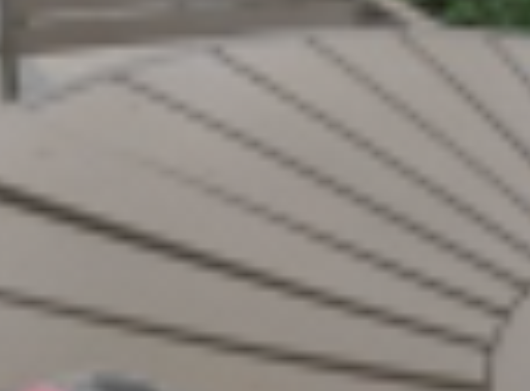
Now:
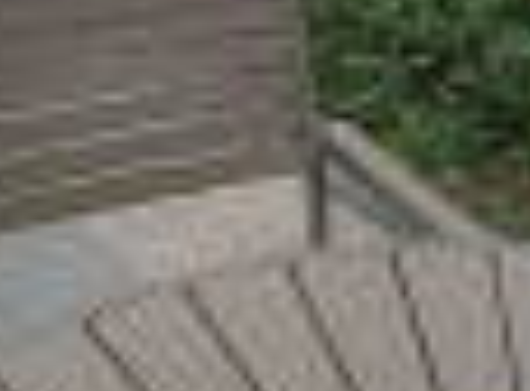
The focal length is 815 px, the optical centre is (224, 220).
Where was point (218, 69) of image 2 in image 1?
out of view
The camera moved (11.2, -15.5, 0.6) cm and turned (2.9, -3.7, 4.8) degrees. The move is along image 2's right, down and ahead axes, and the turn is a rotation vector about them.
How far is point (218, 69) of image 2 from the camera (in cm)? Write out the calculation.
In image 1: out of view, so can't triangulate
Depth ≈ 103.9 cm
